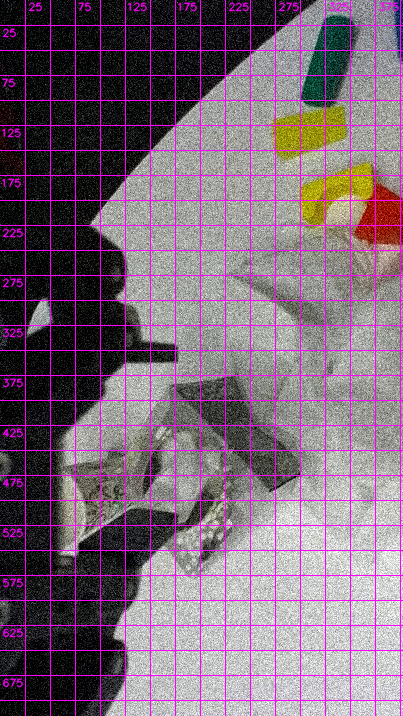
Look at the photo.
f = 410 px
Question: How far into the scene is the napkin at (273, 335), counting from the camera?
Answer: The camera's distance to the napkin at (273, 335) comes out to 38.2 cm.

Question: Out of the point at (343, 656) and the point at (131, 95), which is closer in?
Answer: Of the point at (343, 656) and the point at (131, 95), the camera is closer to the point at (343, 656).

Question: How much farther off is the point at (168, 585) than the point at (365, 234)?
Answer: The front-to-back separation from the point at (365, 234) back to the point at (168, 585) is 17.5 cm.

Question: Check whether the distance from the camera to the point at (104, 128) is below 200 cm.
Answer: yes

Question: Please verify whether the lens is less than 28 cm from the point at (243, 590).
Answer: no

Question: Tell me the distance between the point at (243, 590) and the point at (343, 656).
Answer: Measured point to point, the point at (243, 590) and the point at (343, 656) are 11.1 cm apart.

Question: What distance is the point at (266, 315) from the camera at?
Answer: The camera's distance to the point at (266, 315) comes out to 39.1 cm.

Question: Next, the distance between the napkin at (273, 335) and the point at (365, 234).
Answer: The point at (365, 234) lies at a distance from the napkin at (273, 335) of about 11.4 cm.

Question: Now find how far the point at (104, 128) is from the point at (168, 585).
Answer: Between the point at (168, 585) and the point at (104, 128), the distance is 167.6 cm.

